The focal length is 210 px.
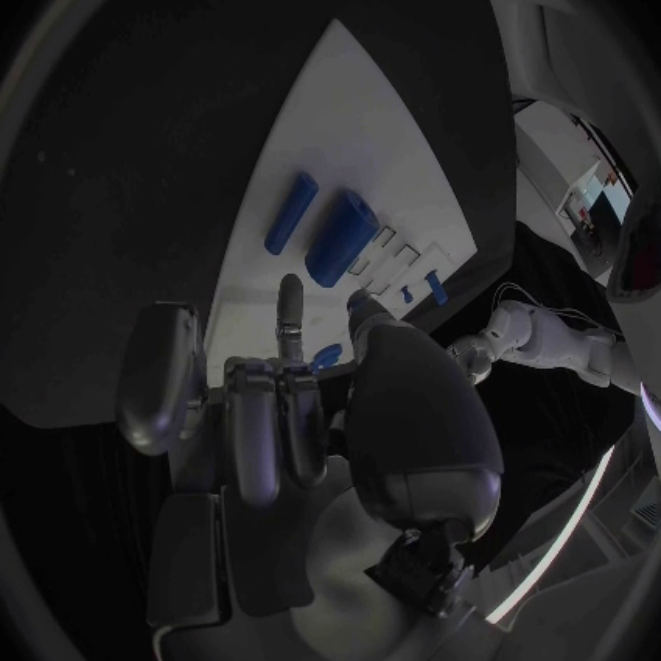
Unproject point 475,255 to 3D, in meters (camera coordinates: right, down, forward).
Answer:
(0.289, -0.121, 0.350)

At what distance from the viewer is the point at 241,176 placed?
10.4 cm

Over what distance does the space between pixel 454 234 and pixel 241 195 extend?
27.2 centimetres

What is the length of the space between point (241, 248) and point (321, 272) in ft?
0.206

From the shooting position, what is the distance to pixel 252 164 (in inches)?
3.97

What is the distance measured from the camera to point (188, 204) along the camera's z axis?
0.322 ft

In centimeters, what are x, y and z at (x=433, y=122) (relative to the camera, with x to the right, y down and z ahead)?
(7.2, -11.8, 10.9)

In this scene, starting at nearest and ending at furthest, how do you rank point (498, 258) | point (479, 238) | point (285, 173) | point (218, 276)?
point (285, 173)
point (218, 276)
point (479, 238)
point (498, 258)

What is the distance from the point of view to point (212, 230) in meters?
0.122

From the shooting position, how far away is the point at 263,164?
3.98 inches

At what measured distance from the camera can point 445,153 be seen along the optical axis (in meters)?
0.135

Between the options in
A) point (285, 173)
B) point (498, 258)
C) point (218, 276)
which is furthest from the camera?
point (498, 258)

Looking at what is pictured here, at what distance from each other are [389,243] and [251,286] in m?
0.135

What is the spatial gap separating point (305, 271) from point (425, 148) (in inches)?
5.39

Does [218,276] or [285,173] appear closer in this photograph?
[285,173]

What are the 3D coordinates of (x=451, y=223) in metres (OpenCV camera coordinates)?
(0.154, -0.110, 0.227)

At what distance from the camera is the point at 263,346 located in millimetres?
247

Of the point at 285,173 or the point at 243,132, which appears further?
the point at 285,173

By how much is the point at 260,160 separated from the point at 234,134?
2.0 centimetres

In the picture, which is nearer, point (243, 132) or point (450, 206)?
point (243, 132)

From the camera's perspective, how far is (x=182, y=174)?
83 mm

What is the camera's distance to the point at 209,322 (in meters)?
0.192

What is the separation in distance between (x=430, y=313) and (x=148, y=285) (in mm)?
569
